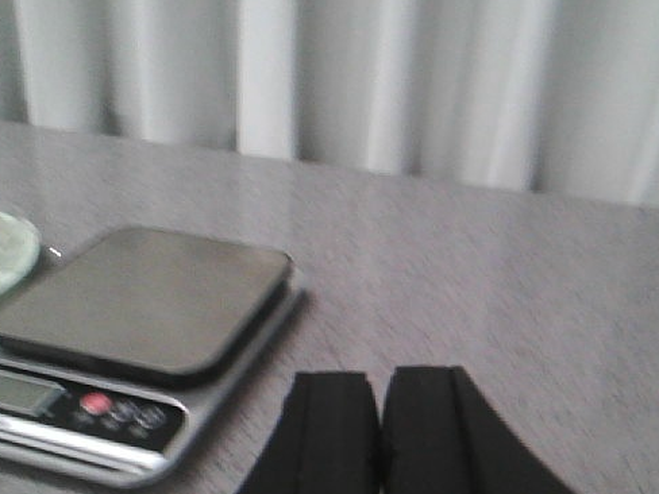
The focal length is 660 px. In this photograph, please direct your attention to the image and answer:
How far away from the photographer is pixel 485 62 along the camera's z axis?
0.661 metres

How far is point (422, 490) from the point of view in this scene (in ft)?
0.266

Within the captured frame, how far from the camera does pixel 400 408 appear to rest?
3.88 inches

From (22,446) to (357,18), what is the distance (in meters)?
0.516

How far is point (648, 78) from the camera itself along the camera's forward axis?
2.064 feet

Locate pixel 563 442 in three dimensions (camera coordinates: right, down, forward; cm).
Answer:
(12.5, 10.4, 35.3)

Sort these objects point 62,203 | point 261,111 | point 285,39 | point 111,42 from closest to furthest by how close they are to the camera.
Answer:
point 62,203, point 285,39, point 261,111, point 111,42

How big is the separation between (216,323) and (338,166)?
1.224 ft

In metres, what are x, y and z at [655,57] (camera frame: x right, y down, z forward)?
(0.310, -0.180, 0.619)

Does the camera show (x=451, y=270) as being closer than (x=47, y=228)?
Yes

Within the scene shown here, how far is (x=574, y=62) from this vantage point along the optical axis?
0.638m

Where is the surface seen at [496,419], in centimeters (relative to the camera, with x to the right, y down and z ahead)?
(2.3, 2.4, 9.2)

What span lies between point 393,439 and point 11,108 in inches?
34.14

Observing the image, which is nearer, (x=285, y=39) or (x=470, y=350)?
(x=470, y=350)

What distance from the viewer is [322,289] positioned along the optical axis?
0.484 m

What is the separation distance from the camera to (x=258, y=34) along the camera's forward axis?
684 millimetres

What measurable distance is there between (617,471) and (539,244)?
0.259 meters

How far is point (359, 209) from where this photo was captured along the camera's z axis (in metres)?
0.616

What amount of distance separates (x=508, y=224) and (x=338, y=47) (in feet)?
0.858

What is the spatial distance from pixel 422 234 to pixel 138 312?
10.68 inches

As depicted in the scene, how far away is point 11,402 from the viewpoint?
0.336 m

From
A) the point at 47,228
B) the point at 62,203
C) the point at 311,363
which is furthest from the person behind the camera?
the point at 62,203

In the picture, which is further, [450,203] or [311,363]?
[450,203]
